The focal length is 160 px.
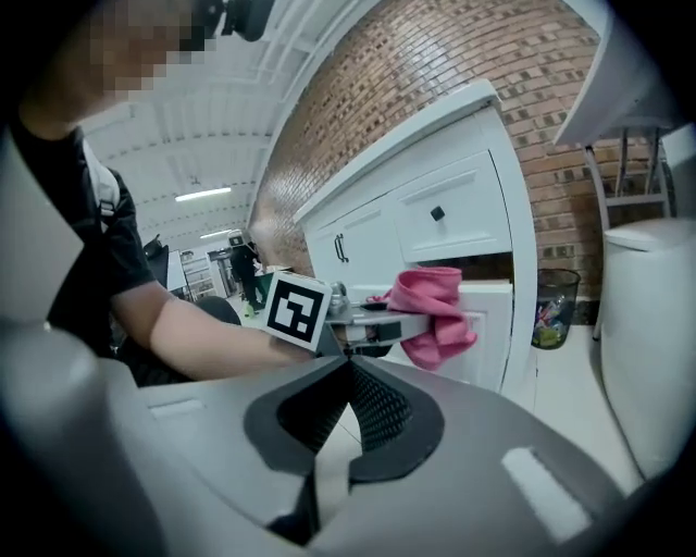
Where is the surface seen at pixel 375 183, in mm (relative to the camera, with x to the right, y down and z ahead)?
(82, -302, 487)

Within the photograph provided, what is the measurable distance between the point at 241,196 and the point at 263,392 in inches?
205.95

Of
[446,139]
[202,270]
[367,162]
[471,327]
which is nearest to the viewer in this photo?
[471,327]

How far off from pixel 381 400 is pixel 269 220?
367.0 cm

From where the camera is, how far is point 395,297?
18.6 centimetres

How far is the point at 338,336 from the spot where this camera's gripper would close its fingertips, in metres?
0.06

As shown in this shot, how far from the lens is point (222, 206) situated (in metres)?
3.84

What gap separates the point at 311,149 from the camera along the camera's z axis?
1433 mm

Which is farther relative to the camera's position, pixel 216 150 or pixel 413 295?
pixel 216 150

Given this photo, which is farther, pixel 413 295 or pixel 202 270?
pixel 202 270

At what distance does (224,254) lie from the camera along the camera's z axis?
521.5 cm

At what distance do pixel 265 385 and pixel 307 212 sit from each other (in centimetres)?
84.5

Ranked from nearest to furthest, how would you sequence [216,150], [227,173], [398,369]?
[398,369]
[216,150]
[227,173]

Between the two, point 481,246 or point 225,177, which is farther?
point 225,177

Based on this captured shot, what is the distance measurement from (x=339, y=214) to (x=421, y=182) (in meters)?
0.38

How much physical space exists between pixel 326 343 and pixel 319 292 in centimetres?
5.1

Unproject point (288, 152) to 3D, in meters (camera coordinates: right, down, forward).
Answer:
(-0.822, -1.653, 1.816)

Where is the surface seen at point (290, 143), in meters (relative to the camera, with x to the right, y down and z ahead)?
(-0.769, -1.730, 1.716)

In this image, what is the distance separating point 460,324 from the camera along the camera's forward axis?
149 millimetres

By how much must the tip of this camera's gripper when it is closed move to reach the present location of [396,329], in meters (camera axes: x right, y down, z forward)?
(0.056, 0.002, 0.060)

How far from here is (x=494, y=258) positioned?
59.1 centimetres

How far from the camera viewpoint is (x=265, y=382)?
6.6cm

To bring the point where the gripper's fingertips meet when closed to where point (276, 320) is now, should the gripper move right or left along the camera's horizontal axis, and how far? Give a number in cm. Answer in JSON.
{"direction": "left", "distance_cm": 6.8}

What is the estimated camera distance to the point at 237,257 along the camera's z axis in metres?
2.37

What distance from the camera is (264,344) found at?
176 millimetres

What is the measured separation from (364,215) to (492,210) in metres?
0.39

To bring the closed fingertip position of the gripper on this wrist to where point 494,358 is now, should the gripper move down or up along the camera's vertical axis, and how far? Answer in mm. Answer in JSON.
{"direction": "down", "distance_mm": 60}
